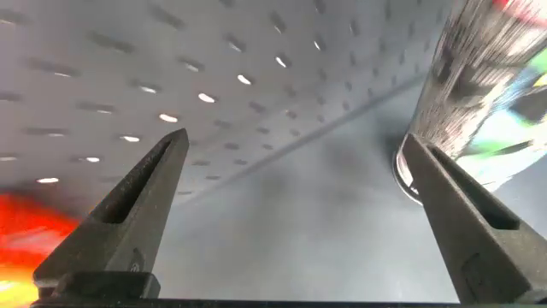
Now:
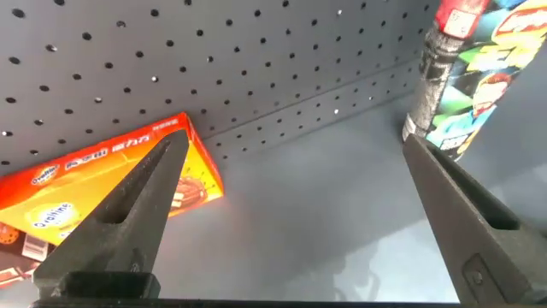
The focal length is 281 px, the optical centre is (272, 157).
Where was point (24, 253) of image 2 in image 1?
out of view
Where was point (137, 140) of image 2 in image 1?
out of view
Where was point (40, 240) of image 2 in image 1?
out of view
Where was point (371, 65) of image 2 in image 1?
[345, 57]
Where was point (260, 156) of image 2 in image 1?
[184, 212]
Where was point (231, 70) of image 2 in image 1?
[63, 103]
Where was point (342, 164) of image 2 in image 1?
[310, 217]
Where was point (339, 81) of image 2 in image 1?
[294, 89]
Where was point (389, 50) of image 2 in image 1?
[373, 29]
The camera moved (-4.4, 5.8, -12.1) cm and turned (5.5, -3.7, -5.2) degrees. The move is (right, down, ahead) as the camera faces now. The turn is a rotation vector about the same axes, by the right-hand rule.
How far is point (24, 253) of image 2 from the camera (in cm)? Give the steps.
Match in image 1: out of view, so can't triangulate
Estimated depth ≈ 27.0 cm
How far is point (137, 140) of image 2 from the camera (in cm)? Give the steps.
Match in image 1: out of view, so can't triangulate
Estimated depth ≈ 24.2 cm
